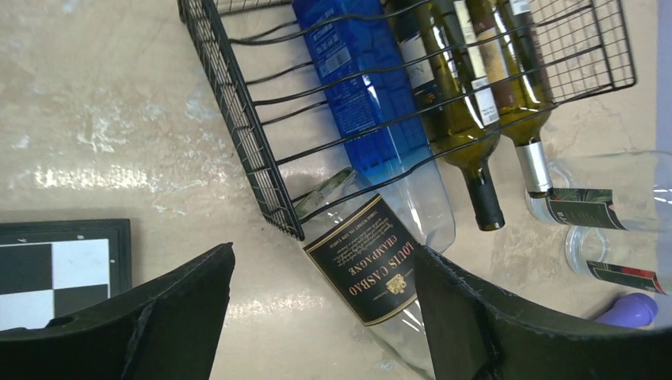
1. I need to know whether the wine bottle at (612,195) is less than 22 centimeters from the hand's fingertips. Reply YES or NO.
NO.
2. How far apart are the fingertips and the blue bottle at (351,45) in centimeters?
20.6 centimeters.
